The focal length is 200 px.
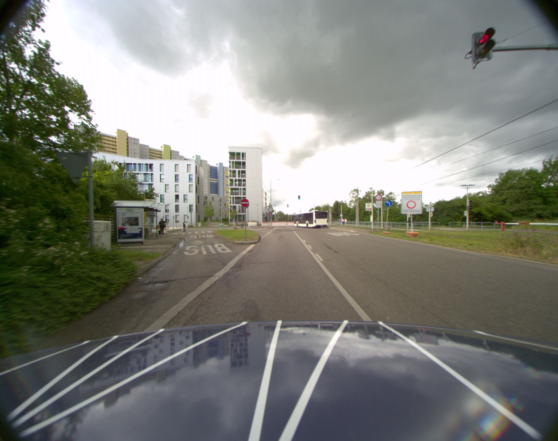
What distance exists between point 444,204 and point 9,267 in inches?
1878

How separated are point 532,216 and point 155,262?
61.8 metres

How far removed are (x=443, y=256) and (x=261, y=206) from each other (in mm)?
57292

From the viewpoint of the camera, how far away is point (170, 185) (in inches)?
2122

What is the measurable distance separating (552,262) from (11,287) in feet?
39.9

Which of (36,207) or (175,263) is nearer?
(36,207)

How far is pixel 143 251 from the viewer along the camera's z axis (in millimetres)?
9944

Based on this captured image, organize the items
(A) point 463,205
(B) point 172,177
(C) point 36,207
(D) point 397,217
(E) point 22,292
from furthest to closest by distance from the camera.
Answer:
(B) point 172,177
(D) point 397,217
(A) point 463,205
(C) point 36,207
(E) point 22,292

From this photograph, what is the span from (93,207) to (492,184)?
72.0 metres

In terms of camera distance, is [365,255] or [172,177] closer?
[365,255]

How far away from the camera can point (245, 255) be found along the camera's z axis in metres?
9.34

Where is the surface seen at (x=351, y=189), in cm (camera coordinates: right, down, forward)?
(2587, -1190, 7086)

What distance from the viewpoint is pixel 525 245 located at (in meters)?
6.73

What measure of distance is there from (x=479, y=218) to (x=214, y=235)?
47963 millimetres

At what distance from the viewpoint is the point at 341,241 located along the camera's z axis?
45.1ft

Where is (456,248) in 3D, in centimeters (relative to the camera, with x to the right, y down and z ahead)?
(806, 118, 895)

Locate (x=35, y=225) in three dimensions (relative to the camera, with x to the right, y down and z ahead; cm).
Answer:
(-492, 5, 395)

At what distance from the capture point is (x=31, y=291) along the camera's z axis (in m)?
2.71

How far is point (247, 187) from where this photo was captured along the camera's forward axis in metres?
62.4

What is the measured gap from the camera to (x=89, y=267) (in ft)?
14.0

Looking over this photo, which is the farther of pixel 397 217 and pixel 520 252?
pixel 397 217

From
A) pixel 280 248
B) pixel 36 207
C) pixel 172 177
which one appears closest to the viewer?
pixel 36 207

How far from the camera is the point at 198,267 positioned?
730 centimetres
